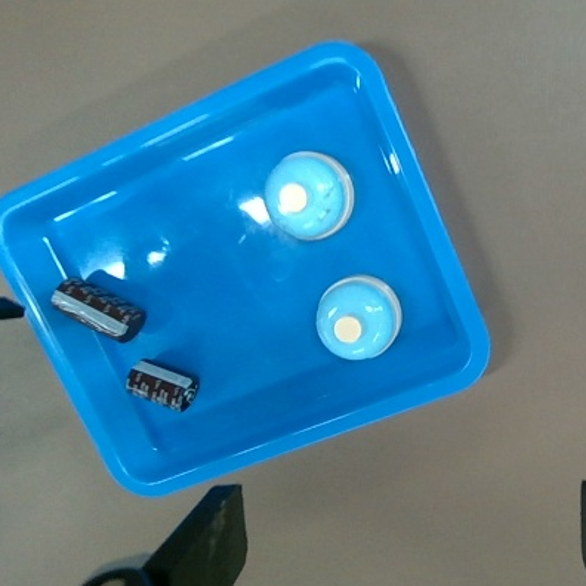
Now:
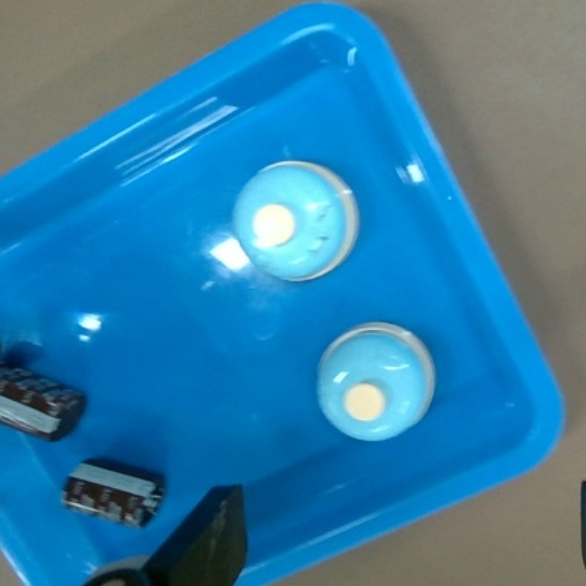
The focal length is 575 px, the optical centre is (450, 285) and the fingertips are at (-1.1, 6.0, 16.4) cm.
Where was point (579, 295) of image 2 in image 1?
[512, 267]
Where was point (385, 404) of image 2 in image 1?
[363, 332]
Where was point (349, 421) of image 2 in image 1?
[337, 342]
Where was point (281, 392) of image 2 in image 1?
[288, 320]
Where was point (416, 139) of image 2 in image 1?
[399, 145]
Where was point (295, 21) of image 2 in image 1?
[316, 54]
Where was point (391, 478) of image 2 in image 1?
[364, 390]
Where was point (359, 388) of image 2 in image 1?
[345, 319]
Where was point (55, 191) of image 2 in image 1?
[137, 161]
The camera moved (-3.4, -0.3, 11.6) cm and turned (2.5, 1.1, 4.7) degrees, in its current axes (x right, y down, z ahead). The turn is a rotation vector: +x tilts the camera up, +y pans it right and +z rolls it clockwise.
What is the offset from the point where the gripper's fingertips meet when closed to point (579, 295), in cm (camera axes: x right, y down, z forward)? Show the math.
Match in image 1: (512, 267)
Lens distortion: small
Corrected for the turn = (512, 267) rotated by (-2.5, -1.1, -4.7) degrees = (500, 288)
Parallax in x = 500 - 579 = -79 px
Pixels from centre = 500 - 450 = 50 px
Depth = (focal length · move right - pixels from centre · move ahead) / parallax = (575 · (-3.4) - 50 · 11.6) / (-79) = (-1955 - 580) / (-79) = -2535 / (-79) = 32.1 cm
Right of the camera = (x - centre x) · depth / focal length = (579 - 450) · 32.1 / 575 = 7.2 cm
Down from the camera = (y - centre y) · depth / focal length = (295 - 285) · 32.1 / 575 = 0.6 cm
Offset = (right, down, depth) - fingertips = (7.2, 0.6, 32.1) - (-1.1, 6.0, 16.4) = (8.3, -5.4, 15.7) cm
Between the fingers? no
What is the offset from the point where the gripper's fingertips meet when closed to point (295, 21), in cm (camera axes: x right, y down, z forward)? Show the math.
Match in image 1: (316, 54)
Lens distortion: small
Corrected for the turn = (316, 54) rotated by (-2.5, -1.1, -4.7) degrees = (289, 94)
Parallax in y = 94 - 21 = 73 px
Pixels from centre = 94 - 285 = -191 px
Depth = (focal length · move down - pixels from centre · move ahead) / parallax = (575 · (-0.3) - (-191) · 11.6) / 73 = (-172.5 - (-2215.6)) / 73 = 2043.1 / 73 = 28.0 cm
Right of the camera = (x - centre x) · depth / focal length = (295 - 450) · 28.0 / 575 = -7.5 cm
Down from the camera = (y - centre y) · depth / focal length = (21 - 285) · 28.0 / 575 = -12.9 cm
Offset = (right, down, depth) - fingertips = (-7.5, -12.9, 28.0) - (-1.1, 6.0, 16.4) = (-6.4, -18.9, 11.6) cm
Between the fingers? no
